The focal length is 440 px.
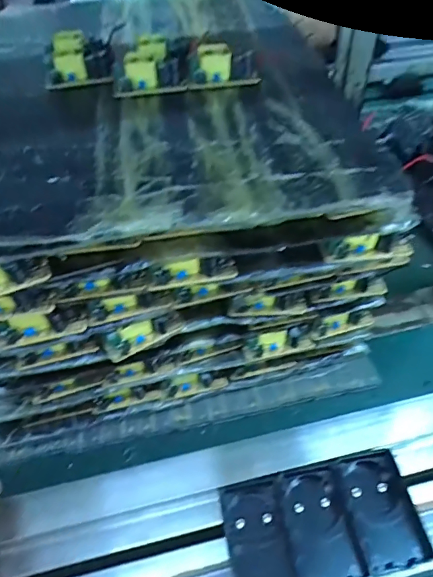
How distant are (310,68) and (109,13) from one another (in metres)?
0.283

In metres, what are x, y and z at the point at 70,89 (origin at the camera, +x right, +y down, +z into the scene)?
(-0.134, -0.183, 0.404)

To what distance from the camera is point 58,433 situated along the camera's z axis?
15.78 inches

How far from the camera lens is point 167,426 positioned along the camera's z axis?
408 millimetres

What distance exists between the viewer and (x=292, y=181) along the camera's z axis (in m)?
0.292

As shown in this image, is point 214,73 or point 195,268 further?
point 214,73

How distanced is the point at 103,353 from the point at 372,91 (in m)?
0.768

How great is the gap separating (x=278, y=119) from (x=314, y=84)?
0.075 meters

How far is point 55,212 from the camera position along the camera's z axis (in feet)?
0.922

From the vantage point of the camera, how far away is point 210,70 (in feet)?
1.272

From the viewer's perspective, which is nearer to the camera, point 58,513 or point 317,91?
point 58,513

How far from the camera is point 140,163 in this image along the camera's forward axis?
31.1 cm

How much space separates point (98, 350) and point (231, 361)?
0.122 meters

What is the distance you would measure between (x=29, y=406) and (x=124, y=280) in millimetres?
165

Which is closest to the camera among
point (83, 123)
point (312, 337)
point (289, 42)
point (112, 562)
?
point (112, 562)

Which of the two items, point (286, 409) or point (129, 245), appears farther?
point (286, 409)

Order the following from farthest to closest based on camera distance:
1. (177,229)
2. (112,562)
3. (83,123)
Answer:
(83,123) > (112,562) > (177,229)

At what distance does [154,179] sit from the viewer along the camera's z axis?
0.981ft

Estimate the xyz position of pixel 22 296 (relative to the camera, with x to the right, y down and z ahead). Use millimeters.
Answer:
(-129, 6, 293)

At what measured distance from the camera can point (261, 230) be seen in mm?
306

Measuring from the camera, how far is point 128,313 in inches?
13.08

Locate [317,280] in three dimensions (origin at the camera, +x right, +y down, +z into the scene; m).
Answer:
(0.082, -0.007, 0.355)

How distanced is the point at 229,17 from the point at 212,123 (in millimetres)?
249
